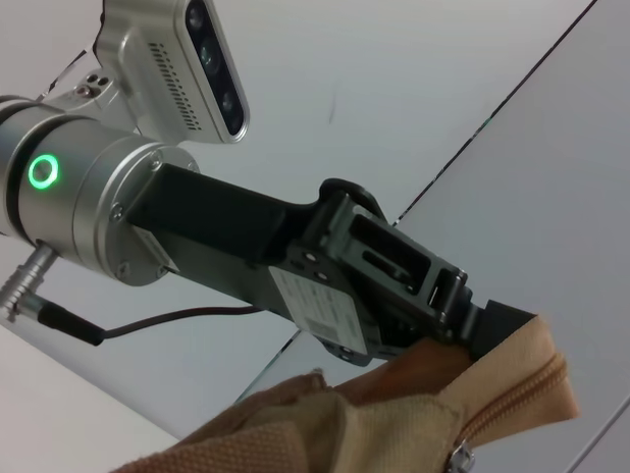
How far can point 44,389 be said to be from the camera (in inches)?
23.96

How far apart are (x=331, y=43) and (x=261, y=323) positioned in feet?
1.086

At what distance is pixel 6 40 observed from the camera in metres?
0.615

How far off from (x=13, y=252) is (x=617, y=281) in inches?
23.91

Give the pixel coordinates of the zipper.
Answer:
(509, 401)

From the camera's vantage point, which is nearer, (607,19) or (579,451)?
(579,451)

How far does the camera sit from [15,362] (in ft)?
2.034

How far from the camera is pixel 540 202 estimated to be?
0.661 metres

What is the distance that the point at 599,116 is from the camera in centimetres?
67.9

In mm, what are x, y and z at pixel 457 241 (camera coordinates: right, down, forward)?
(159, 5, 689)

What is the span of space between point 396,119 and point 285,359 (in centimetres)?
31.6

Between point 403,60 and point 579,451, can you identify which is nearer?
point 579,451

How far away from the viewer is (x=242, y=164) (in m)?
0.713

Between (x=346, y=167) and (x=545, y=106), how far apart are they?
0.242 m

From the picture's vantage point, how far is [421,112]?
761 mm

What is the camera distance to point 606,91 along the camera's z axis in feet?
2.272

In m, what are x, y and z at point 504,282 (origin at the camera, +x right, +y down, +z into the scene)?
(0.194, 0.048, 0.634)
